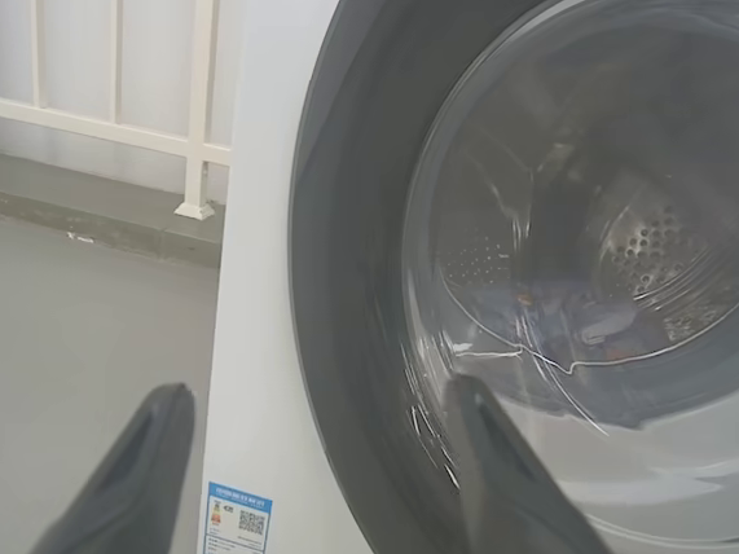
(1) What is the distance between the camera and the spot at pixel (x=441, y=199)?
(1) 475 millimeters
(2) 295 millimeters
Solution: (1) 475 millimeters
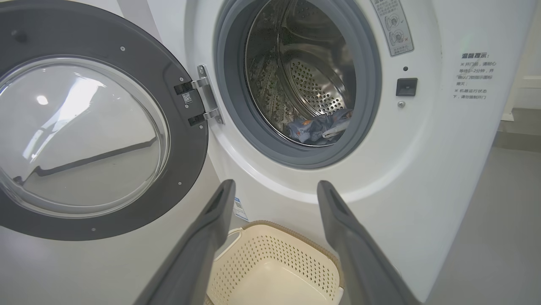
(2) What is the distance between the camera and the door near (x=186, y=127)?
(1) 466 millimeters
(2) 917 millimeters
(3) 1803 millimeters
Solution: (1) 466 millimeters
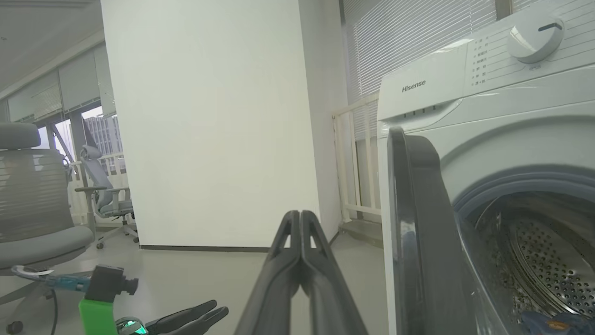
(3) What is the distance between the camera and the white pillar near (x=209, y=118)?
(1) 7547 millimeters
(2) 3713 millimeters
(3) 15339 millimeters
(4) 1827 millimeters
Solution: (4) 1827 millimeters
